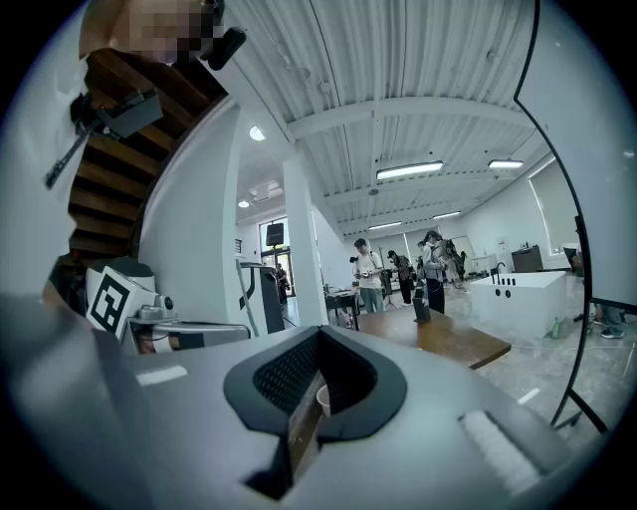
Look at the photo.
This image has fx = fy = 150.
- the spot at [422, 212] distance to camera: 157 inches.
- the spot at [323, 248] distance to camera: 191 inches.
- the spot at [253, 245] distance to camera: 224 inches.
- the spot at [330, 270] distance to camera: 187 inches.
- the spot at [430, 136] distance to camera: 64 inches.
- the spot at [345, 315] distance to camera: 84 inches.
